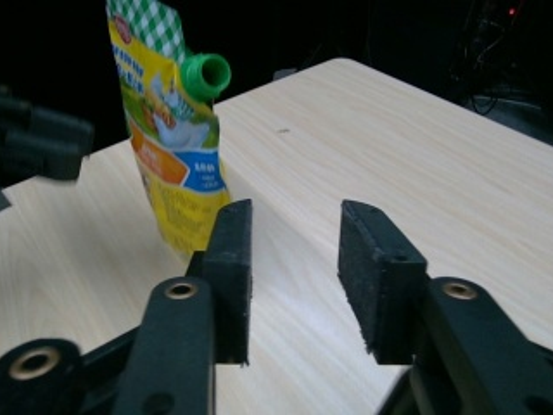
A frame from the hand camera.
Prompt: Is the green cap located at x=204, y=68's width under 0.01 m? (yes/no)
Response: no

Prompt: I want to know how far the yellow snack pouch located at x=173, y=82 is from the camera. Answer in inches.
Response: 7.8 in

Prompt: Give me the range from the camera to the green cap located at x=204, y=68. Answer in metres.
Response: 0.175 m

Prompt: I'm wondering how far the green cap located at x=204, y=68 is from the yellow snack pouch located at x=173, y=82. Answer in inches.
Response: 1.2 in

